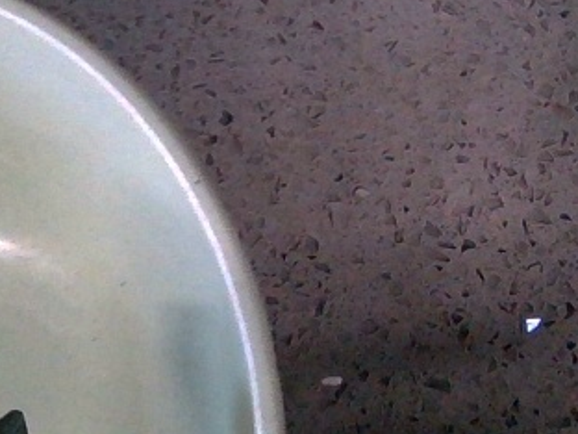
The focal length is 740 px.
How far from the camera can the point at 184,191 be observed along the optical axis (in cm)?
7.9

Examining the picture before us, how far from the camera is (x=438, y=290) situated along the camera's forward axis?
0.423 feet

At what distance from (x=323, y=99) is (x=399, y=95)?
14 mm

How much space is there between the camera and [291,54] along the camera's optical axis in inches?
5.54

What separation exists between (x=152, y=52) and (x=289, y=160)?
3.5 cm

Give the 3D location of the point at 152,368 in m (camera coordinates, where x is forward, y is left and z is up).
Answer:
(0.128, 0.024, -0.027)

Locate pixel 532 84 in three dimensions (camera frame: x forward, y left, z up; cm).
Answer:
(13.6, -4.4, 2.4)

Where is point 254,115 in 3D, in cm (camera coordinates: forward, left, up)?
(13.9, 0.6, 1.9)

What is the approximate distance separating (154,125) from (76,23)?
76 millimetres

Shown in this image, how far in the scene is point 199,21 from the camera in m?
0.144

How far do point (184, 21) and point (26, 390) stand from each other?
2.97 inches

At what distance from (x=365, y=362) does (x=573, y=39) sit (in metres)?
0.069

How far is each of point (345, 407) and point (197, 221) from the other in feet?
0.197

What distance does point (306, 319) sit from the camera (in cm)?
12.9

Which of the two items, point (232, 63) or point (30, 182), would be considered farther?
point (232, 63)

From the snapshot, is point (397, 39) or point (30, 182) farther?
point (397, 39)

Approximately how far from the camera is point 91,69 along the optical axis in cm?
8.2

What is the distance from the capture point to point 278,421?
0.232ft

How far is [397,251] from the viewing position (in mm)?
131

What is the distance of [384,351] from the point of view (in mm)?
127

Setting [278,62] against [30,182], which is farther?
[278,62]
